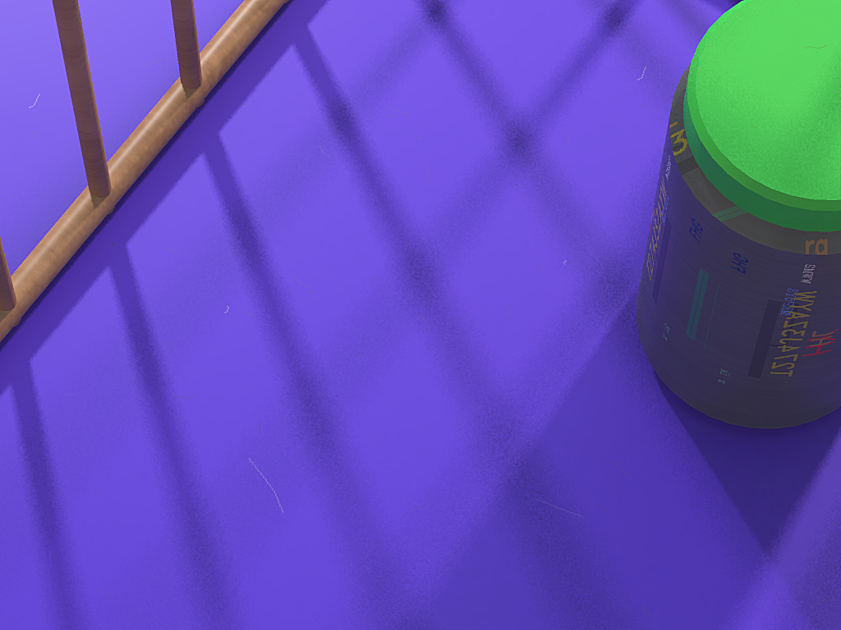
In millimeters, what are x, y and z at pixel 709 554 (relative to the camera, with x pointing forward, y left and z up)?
(804, -82, -68)

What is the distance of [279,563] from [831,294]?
17.8cm

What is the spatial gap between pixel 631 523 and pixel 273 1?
0.659 feet

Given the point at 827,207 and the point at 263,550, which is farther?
the point at 263,550

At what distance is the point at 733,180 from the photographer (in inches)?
27.85

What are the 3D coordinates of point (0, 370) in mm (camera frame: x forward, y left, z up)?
(827, 123, -16)

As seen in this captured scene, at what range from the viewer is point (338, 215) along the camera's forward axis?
851 mm

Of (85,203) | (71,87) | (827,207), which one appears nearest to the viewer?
(827,207)

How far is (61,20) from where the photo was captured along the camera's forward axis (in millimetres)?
753

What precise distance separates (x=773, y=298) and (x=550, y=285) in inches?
4.47

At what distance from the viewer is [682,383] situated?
0.81 m

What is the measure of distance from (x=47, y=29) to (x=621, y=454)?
227 mm

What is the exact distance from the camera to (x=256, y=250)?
2.775 feet

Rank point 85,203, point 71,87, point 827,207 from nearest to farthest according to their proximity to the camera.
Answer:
point 827,207
point 71,87
point 85,203

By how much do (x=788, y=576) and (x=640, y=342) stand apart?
8.4 cm

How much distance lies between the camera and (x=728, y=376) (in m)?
0.79

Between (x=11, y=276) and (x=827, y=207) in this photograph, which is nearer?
(x=827, y=207)

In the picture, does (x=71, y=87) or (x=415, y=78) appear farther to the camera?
(x=415, y=78)

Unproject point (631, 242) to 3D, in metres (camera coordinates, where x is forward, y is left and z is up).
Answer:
(0.848, -0.064, 0.022)

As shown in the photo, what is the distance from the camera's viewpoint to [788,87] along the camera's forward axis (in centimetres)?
71.6

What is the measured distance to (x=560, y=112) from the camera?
0.87 m

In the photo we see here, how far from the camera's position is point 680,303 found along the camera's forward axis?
2.543ft

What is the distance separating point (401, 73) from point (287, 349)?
101 mm
